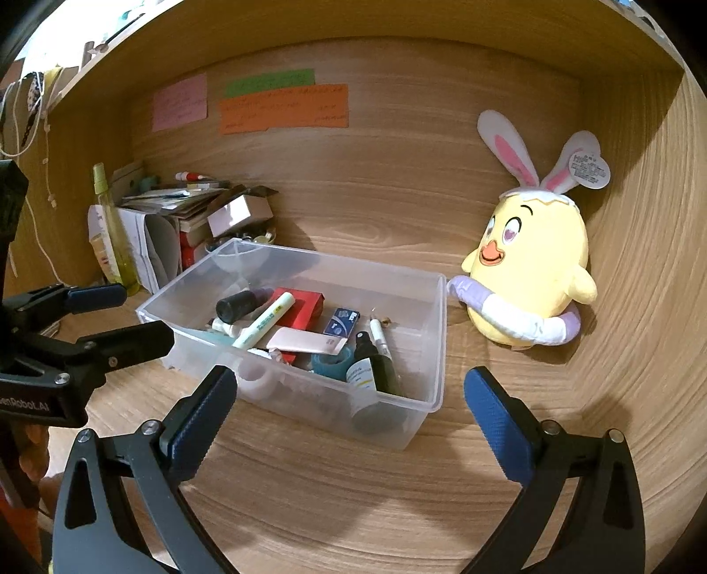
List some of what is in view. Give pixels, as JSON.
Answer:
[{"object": "side panel", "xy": [640, 264]}]

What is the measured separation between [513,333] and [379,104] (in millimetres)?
307

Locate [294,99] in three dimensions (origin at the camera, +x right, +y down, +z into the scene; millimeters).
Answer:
(-75, -268, 303)

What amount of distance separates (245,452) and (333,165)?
35.1cm

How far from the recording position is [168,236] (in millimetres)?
318

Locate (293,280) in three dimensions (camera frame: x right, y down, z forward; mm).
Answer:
(-66, -15, 319)

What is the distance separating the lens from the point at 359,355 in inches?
8.97

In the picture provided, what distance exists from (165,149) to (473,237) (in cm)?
55.7

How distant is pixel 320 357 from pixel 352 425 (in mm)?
71

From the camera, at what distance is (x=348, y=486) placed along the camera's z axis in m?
0.16

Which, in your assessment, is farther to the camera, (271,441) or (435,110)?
(435,110)

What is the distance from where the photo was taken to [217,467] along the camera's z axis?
0.529 feet

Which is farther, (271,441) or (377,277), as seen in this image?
(377,277)

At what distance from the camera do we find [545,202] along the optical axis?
0.21 metres

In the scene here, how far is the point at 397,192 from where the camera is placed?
34.8 cm

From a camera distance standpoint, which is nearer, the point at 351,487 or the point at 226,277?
the point at 351,487

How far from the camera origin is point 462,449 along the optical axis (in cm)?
18.2

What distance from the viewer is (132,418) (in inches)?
7.00
